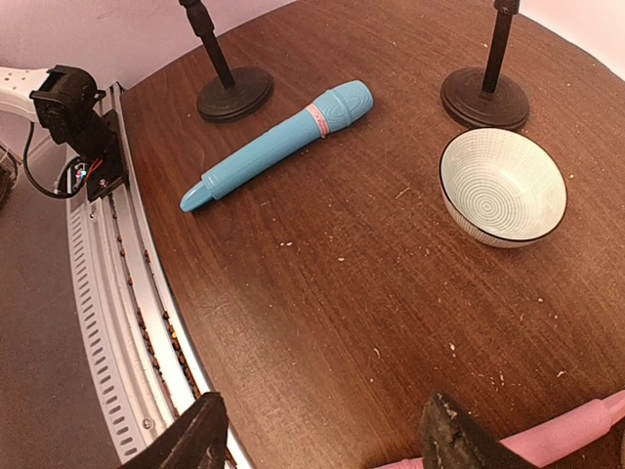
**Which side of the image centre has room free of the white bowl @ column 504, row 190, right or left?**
left

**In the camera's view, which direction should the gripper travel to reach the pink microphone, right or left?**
right

